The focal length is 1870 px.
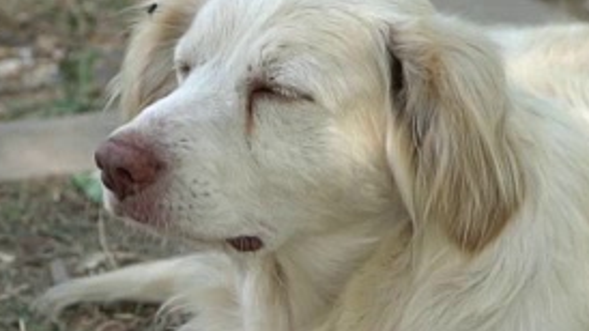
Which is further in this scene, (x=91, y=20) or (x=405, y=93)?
(x=91, y=20)

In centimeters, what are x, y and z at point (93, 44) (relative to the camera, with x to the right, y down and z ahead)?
(-66, -40, 610)

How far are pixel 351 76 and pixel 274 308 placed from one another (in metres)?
0.52

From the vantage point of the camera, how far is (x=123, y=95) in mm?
3830

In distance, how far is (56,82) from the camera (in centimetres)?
583

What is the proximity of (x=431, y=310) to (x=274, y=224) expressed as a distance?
37 cm

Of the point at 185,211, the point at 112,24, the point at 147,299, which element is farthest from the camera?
the point at 112,24

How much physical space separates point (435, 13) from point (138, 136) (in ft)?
1.96

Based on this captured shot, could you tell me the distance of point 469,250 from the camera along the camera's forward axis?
130 inches

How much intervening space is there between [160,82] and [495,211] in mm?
856

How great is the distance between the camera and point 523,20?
6048 millimetres

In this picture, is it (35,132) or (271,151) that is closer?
(271,151)

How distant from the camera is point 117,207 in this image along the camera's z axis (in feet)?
10.7

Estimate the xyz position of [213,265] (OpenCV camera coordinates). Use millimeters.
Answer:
(-159, 197, 3679)

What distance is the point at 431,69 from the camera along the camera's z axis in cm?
323

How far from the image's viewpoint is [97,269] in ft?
15.8

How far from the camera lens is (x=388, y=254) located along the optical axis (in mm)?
3418

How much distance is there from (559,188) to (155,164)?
2.61 ft

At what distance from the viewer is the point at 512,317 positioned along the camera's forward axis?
3477 millimetres

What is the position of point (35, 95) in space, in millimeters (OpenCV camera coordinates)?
(-800, -217, 5745)

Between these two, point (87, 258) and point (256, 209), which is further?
point (87, 258)

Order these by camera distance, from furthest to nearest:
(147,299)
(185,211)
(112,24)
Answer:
(112,24) → (147,299) → (185,211)

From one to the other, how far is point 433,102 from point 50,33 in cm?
317
